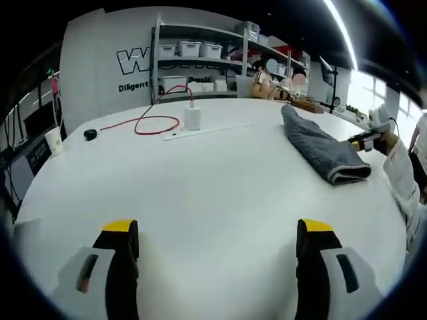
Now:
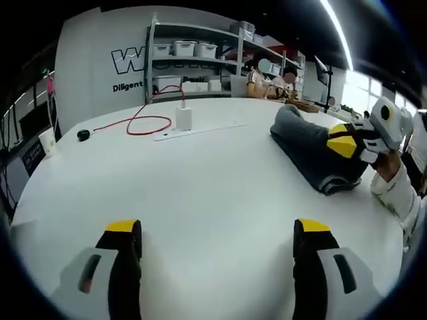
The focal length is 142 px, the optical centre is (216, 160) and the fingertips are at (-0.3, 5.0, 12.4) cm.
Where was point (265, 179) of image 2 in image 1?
[273, 177]
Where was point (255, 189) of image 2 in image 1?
[263, 187]
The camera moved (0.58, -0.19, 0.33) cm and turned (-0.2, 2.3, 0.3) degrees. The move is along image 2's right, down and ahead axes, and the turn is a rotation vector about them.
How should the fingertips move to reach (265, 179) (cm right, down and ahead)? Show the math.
Same point in image 1: (273, 177)
Lens distortion: small
Corrected for the turn = (273, 177) rotated by (0.2, -2.3, -0.3) degrees = (267, 176)
Parallax in y = 176 - 179 = -3 px, too small to triangulate
Depth ≈ 20.1 cm
Right of the camera ≈ 7.3 cm
Down from the camera ≈ 2.8 cm
Offset = (right, down, depth) - fingertips = (7.3, 2.8, 20.1) - (-0.3, 5.0, 12.4) = (7.6, -2.2, 7.7) cm
Between the fingers? no
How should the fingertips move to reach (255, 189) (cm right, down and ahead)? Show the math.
Same point in image 1: (263, 187)
Lens distortion: small
Corrected for the turn = (263, 187) rotated by (0.2, -2.3, -0.3) degrees = (257, 186)
Parallax in y = 186 - 189 = -3 px, too small to triangulate
Depth ≈ 18.2 cm
Right of the camera ≈ 5.2 cm
Down from the camera ≈ 3.8 cm
Offset = (right, down, depth) - fingertips = (5.2, 3.8, 18.2) - (-0.3, 5.0, 12.4) = (5.5, -1.2, 5.8) cm
Between the fingers? no
